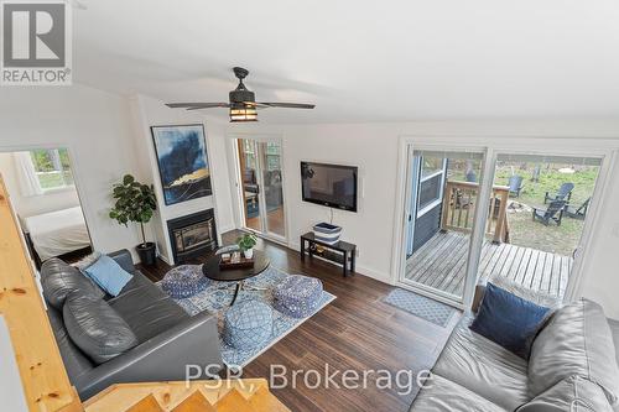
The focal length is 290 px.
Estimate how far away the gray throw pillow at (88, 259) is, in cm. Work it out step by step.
Edge pixels: (75, 267), (102, 253)
Real span ≈ 32.8 cm
Span in the image = √((102 - 75)² + (267 - 253)²) = 30 px
Depth = focal length × real span / span in the image = 290 × 32.8 / 30 = 317.1 cm
